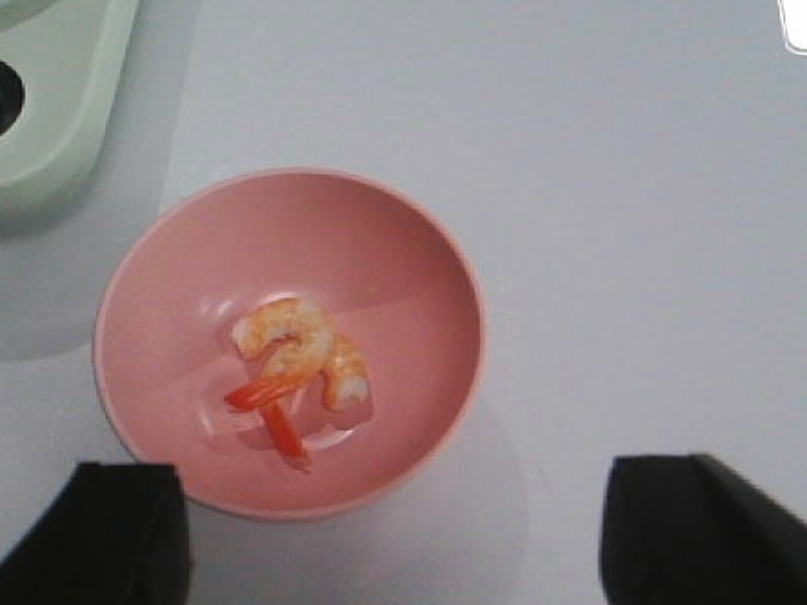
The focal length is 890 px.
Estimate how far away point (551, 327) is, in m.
0.38
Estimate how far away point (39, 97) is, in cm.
36.0
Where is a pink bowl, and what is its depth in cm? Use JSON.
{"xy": [338, 240], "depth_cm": 35.6}
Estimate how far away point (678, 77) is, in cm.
44.9
